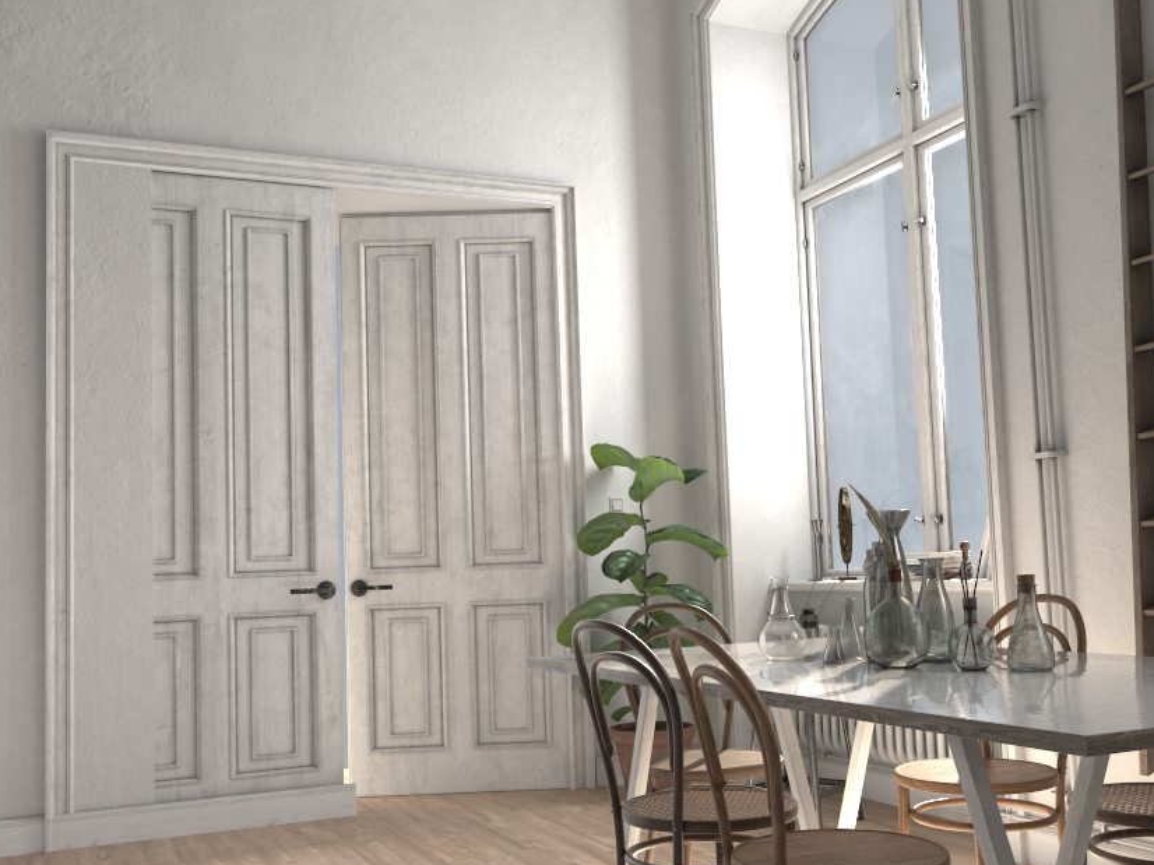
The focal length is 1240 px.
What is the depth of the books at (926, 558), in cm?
511.9
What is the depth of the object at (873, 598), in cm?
312.8
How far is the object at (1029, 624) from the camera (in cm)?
275.4
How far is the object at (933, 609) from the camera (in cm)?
305.4
